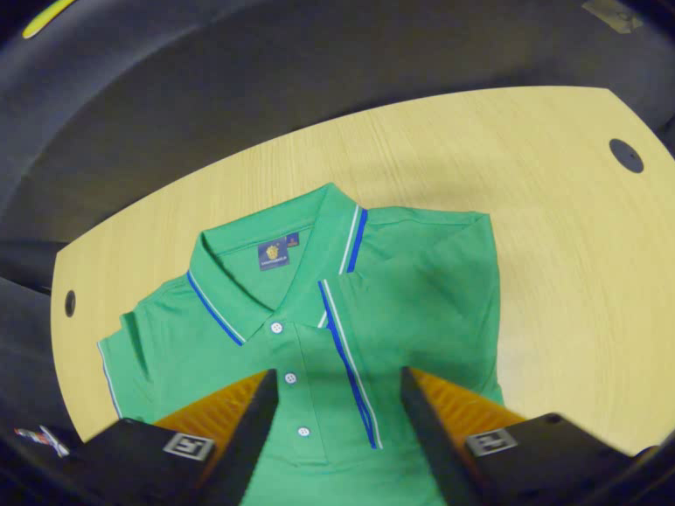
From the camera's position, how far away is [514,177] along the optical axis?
20.7 centimetres

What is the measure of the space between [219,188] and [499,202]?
0.940 feet

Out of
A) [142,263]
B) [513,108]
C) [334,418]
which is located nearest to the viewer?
[334,418]

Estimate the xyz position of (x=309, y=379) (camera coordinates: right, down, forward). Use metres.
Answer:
(-0.020, 0.107, 0.189)

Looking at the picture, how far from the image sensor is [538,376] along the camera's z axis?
147 millimetres

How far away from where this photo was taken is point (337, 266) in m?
0.214

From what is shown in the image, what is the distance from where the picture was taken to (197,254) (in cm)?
25.0

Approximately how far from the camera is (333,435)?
0.166m

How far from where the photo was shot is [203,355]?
0.218 m

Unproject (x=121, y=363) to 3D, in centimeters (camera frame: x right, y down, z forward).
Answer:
(-26.1, 15.5, 24.1)

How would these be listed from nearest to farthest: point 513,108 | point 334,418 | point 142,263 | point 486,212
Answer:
point 334,418 < point 486,212 < point 513,108 < point 142,263

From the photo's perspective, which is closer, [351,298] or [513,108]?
[351,298]

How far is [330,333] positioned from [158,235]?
0.832 feet

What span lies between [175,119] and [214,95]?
5.3cm

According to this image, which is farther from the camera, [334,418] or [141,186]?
[141,186]

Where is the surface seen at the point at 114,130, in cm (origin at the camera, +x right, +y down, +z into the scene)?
(-23.8, -14.9, 20.1)

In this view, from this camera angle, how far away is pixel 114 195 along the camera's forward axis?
0.304 metres

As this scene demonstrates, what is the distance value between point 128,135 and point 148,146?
3.2 centimetres

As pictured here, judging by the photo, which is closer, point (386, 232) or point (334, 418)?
point (334, 418)

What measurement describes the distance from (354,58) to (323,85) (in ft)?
0.148

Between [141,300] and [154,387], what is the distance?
117mm

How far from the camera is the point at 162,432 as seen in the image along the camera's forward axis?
2.53 inches

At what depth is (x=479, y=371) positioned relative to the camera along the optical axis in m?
0.158
